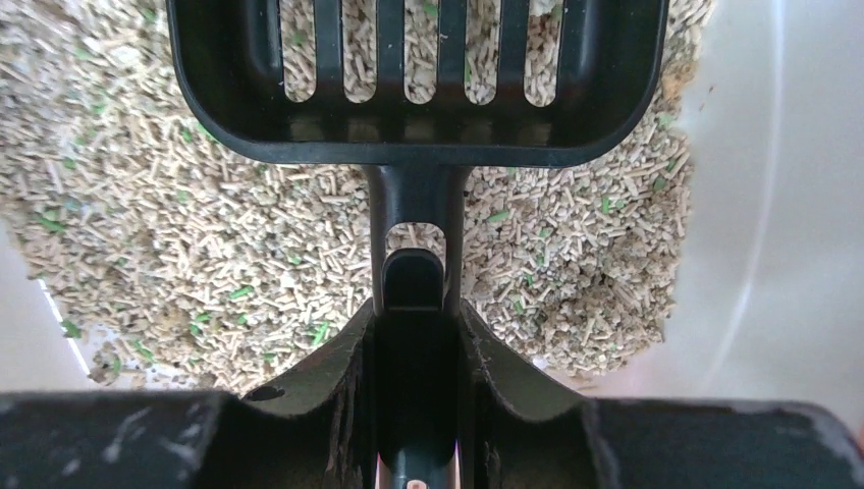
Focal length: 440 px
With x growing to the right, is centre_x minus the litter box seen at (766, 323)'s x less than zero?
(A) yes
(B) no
A
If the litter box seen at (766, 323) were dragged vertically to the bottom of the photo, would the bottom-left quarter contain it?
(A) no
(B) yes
A
